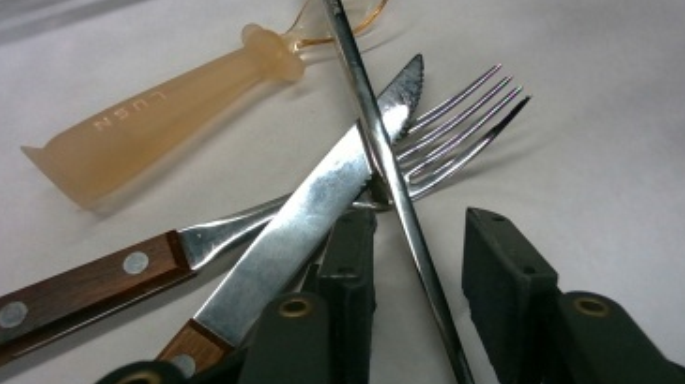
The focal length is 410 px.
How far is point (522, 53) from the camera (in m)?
0.16
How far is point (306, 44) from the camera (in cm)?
14.7
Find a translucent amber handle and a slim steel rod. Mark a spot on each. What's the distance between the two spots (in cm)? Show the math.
Translucent amber handle: pixel (102, 152), depth ~ 10.8 cm
Slim steel rod: pixel (376, 143), depth ~ 12.1 cm
Difference across the image ~ 7.3 cm
Depth difference = 12.1 - 10.8 = 1.3 cm
Total distance = sqrt(difference across the image**2 + depth difference**2) = sqrt(7.3**2 + 1.3**2) = 7.4 cm
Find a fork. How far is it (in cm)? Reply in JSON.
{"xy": [66, 302], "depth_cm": 9.4}
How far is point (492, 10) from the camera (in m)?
0.17
